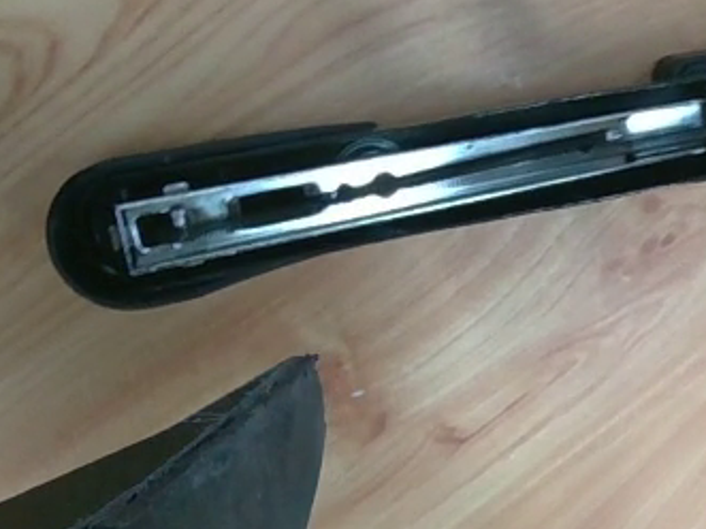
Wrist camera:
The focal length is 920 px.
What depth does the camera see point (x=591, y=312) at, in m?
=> About 0.233 m.
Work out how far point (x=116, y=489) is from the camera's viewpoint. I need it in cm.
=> About 9.8 cm.
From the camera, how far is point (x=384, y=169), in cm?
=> About 19.9 cm.
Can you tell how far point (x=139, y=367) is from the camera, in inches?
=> About 8.4 in.
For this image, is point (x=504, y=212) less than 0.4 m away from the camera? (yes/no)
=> Yes.
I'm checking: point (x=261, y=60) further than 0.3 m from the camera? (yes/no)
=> No.
